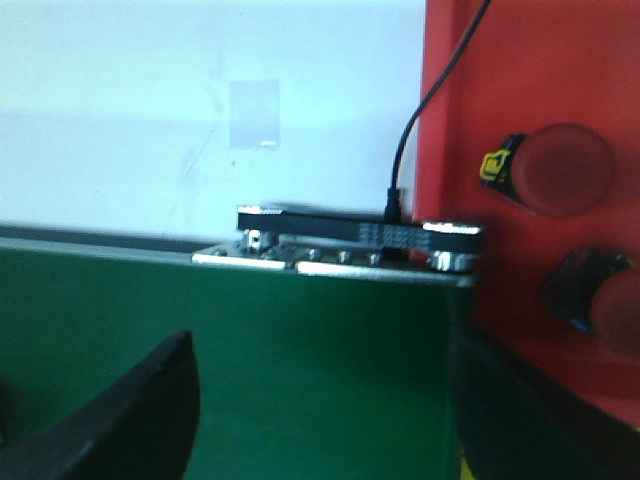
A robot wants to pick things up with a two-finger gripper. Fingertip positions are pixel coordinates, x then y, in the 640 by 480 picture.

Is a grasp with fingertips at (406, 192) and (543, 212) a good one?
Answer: No

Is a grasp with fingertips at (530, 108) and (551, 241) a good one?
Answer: Yes

